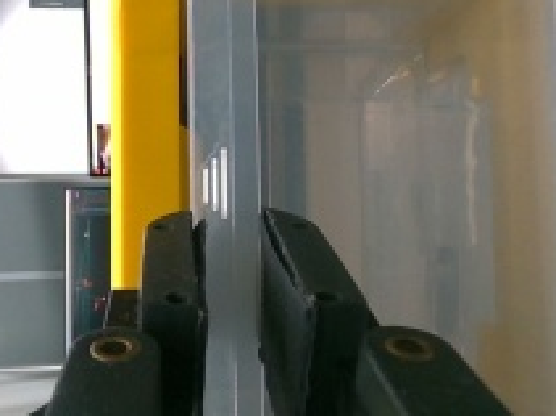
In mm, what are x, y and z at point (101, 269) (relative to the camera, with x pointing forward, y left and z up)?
(1621, 520, -183)

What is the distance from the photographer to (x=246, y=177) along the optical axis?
9.6 centimetres

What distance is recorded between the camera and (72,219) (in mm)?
1623

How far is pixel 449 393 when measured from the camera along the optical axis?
68 mm

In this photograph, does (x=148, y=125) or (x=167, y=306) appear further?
(x=148, y=125)

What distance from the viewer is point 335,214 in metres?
0.17

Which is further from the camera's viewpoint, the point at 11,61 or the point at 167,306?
the point at 11,61

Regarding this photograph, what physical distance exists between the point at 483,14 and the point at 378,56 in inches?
1.14

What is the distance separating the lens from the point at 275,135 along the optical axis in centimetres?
16.7

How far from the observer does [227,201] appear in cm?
9.5

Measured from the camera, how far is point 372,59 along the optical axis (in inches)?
6.75

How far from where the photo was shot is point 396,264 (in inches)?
6.62

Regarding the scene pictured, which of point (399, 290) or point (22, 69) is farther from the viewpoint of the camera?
point (22, 69)

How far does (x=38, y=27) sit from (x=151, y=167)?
13.306ft

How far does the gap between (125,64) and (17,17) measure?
4107 millimetres

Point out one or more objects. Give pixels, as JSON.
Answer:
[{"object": "clear drawer", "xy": [227, 175]}]

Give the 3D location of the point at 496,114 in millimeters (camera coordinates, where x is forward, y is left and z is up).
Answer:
(148, -50, 22)

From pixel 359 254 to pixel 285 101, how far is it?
48 millimetres
